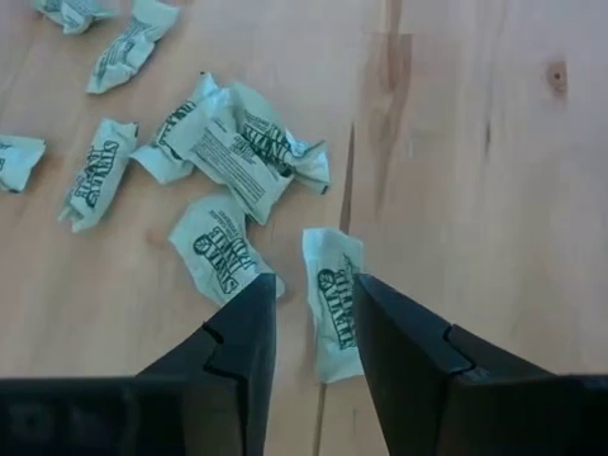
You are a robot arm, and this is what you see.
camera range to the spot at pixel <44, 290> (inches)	6.6
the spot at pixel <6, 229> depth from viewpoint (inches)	6.9
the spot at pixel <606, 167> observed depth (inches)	6.5
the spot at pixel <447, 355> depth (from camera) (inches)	2.6
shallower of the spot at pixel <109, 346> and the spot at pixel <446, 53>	spot at pixel <109, 346>
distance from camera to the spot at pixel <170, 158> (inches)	6.8
